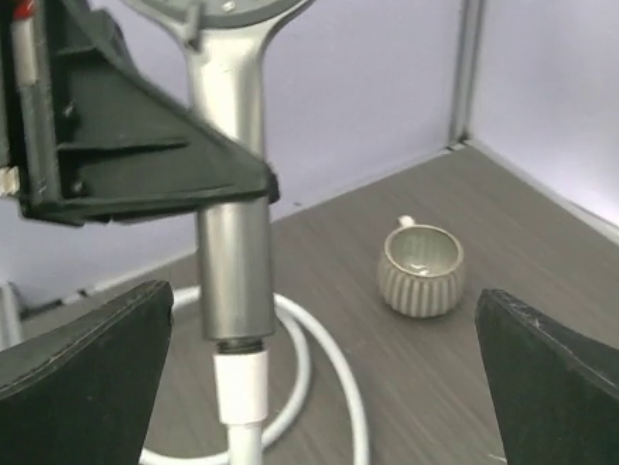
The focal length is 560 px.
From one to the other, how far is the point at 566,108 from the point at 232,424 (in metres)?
0.70

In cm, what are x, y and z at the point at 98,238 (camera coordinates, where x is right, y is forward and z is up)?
(-28.2, 75.0, -0.8)

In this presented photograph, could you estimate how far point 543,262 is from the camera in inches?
26.70

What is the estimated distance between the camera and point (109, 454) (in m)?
0.11

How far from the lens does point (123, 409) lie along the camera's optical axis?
0.391ft

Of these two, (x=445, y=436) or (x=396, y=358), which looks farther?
(x=396, y=358)

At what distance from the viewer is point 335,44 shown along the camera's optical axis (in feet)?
2.48

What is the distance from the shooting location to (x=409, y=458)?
0.51m

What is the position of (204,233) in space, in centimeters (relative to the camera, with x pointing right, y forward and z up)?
(-4.4, 23.2, -0.1)

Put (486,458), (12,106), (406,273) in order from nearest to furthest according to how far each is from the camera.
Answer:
(12,106) < (486,458) < (406,273)

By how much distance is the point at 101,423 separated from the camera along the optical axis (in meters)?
0.11

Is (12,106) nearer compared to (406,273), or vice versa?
(12,106)

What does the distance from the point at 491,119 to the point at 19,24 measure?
797mm

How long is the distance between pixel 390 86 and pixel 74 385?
80.0cm

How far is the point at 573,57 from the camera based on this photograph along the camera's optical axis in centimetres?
71.4

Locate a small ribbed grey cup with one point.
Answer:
(421, 272)

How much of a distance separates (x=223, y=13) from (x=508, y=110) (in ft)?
2.37

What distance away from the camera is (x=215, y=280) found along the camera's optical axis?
0.753 ft
